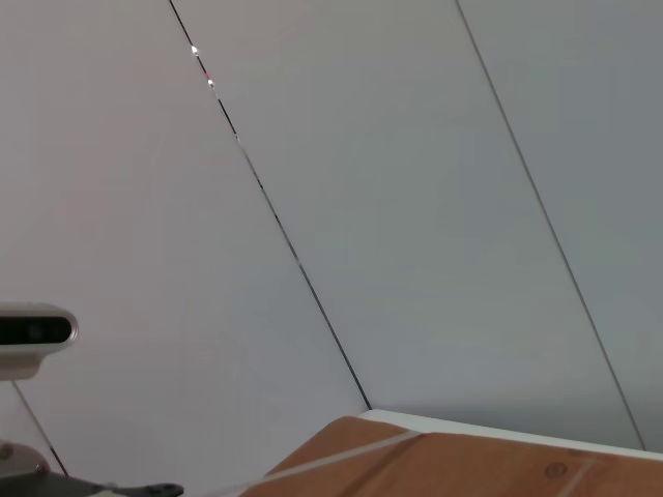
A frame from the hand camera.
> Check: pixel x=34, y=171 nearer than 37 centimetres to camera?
no
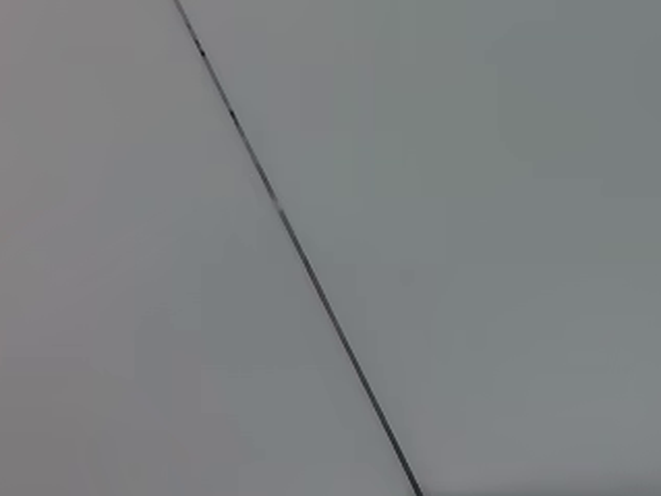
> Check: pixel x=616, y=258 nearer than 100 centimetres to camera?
yes
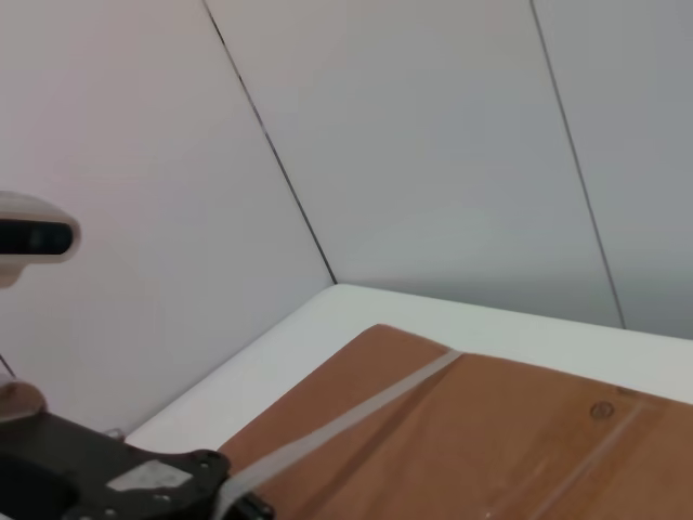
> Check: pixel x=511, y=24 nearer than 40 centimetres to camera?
no
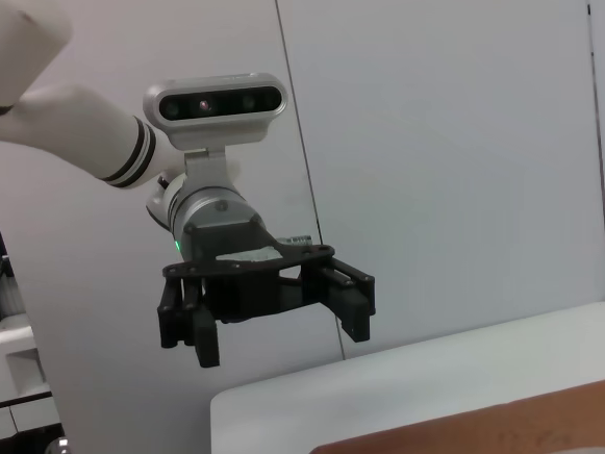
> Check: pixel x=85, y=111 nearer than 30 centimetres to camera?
no
